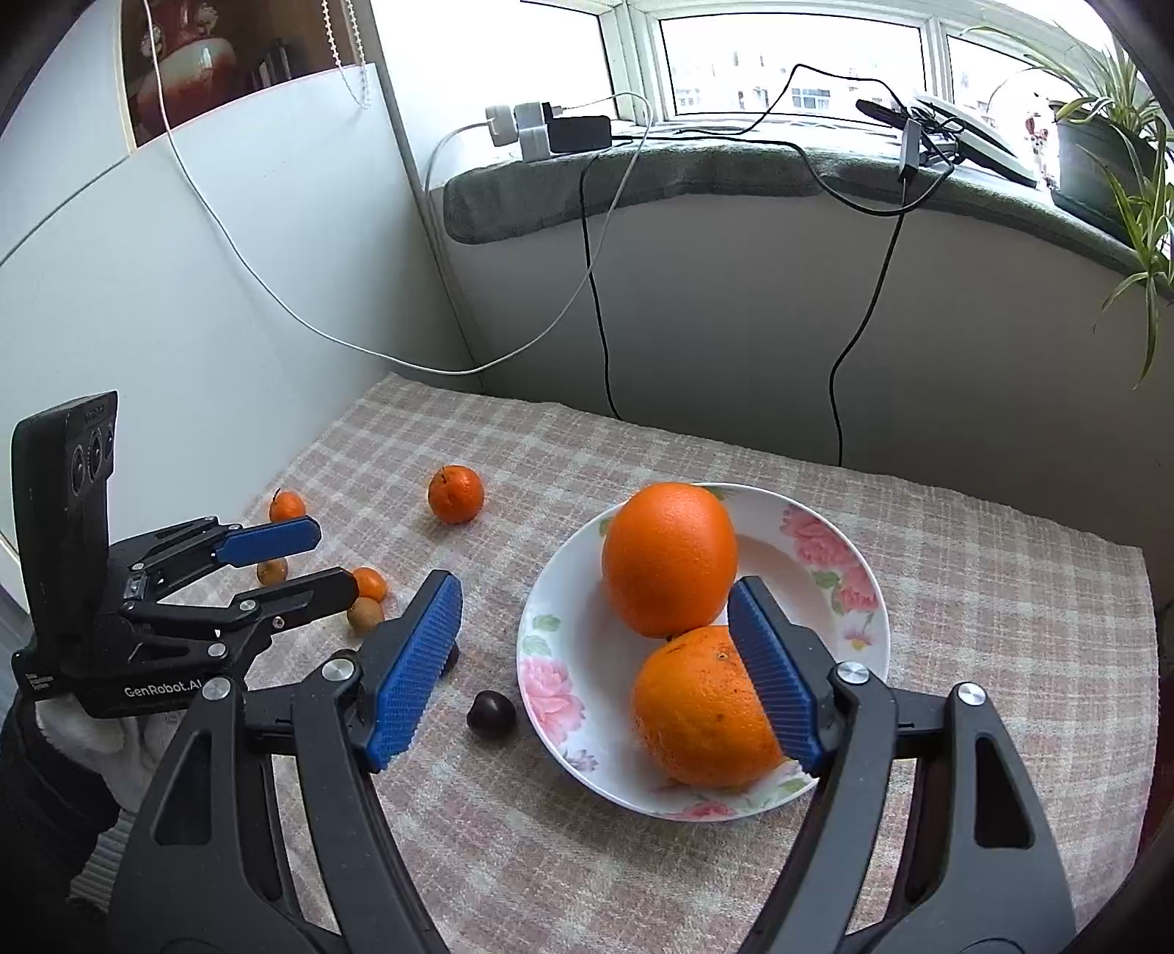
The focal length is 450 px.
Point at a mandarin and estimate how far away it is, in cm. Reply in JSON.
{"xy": [456, 494], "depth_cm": 30.0}
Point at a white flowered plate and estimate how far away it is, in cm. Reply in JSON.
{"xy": [558, 661], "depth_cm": 20.5}
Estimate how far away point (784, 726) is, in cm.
7.2
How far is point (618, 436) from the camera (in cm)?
35.4
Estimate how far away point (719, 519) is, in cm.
19.8
